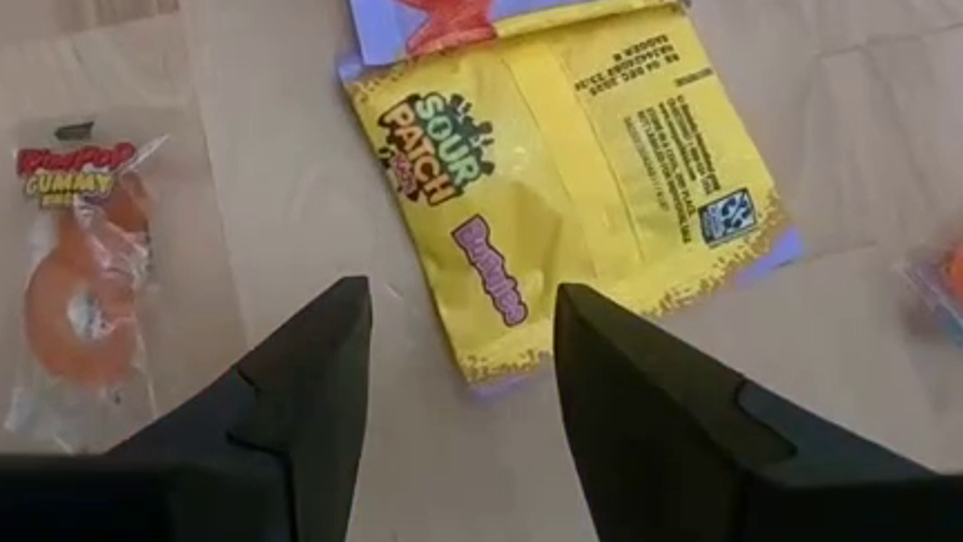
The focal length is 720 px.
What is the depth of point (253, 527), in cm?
4.7
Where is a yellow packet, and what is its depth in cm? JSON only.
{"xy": [578, 172], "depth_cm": 15.3}
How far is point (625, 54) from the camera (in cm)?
15.8
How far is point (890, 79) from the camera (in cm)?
16.8
